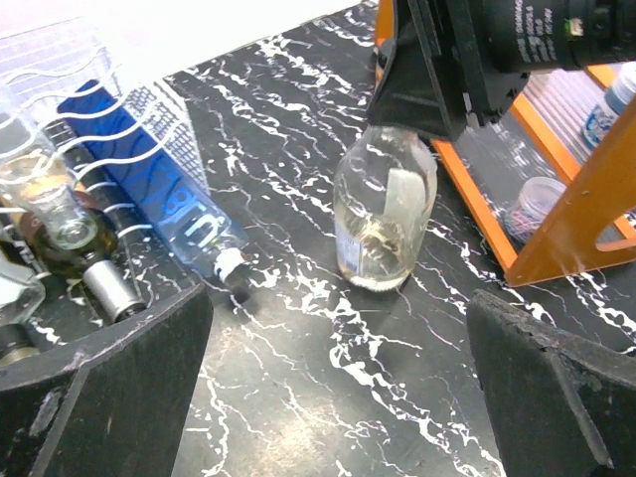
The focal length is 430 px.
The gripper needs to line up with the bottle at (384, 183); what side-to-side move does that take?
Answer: It comes to 35mm to the right.
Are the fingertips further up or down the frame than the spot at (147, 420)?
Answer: In the frame, the fingertips appear further up.
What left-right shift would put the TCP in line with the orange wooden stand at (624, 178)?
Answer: Probably 235mm to the right.
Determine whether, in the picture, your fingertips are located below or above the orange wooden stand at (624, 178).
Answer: In the picture, the fingertips are below the orange wooden stand at (624, 178).
